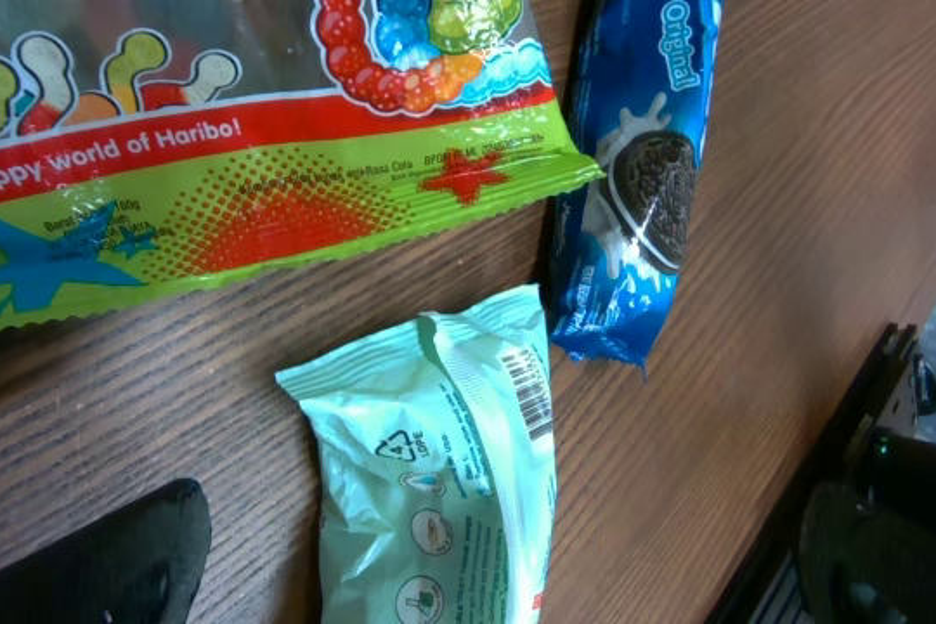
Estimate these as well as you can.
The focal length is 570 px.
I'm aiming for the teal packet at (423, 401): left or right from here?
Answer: Left.
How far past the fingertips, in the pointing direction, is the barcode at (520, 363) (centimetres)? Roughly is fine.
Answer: About 6 cm.
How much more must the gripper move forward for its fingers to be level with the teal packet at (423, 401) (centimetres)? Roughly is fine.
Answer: About 4 cm.
